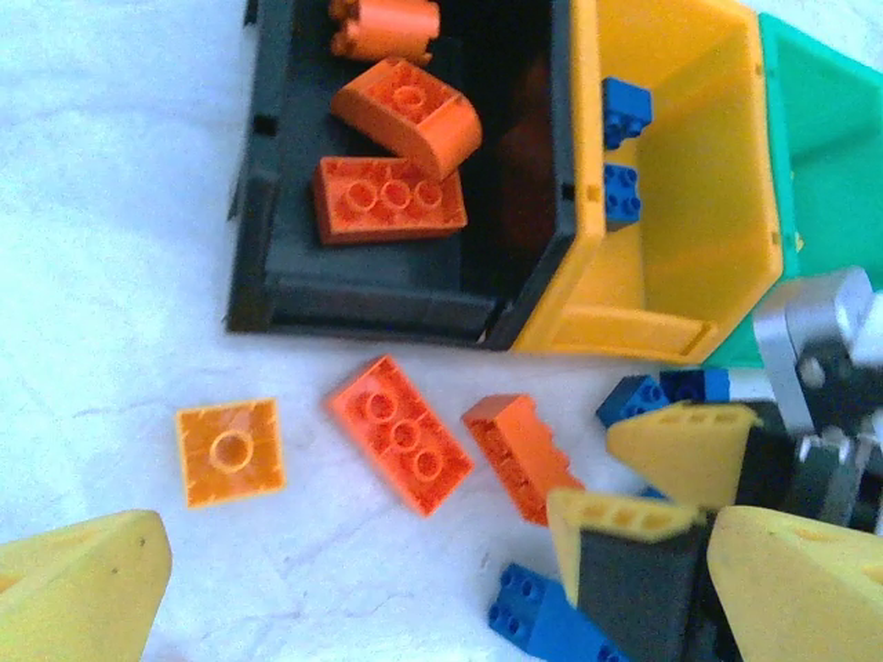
> Which lies at a greater distance from the gripper's fingertips, the orange brick at (x=228, y=442) or the blue brick at (x=636, y=396)?
the blue brick
> If the robot picked up the yellow-orange bin at (x=660, y=288), would it need to carry it left or right to reach the orange brick at (x=228, y=442)?
left
> Is the yellow-orange bin at (x=660, y=288) supposed to come closer to the camera or go farther from the camera to get to the orange brick at (x=228, y=442)?
closer
